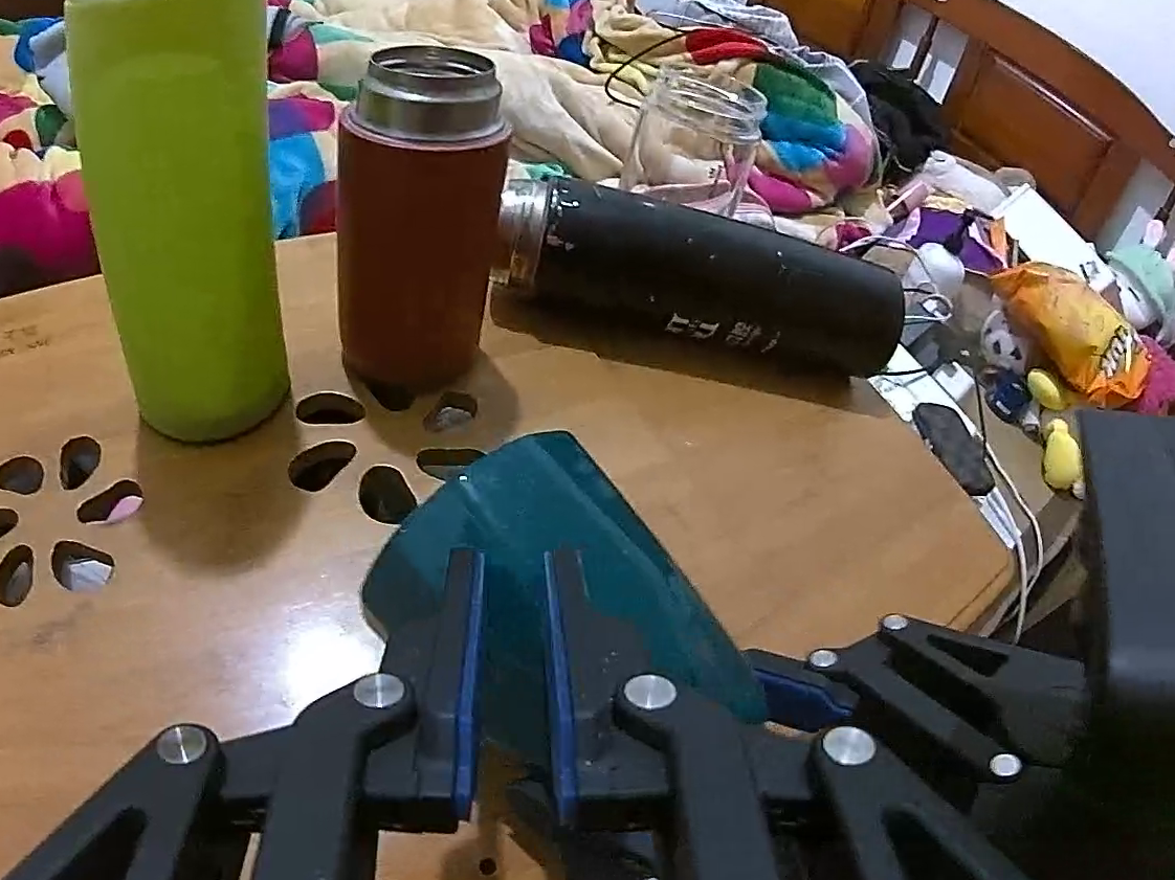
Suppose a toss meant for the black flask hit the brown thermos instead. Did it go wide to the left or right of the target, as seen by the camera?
Left.
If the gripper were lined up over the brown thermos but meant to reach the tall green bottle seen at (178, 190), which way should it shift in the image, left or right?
Left.
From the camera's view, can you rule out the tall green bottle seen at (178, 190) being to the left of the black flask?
No.
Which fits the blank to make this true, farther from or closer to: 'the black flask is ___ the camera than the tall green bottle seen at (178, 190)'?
Farther from.
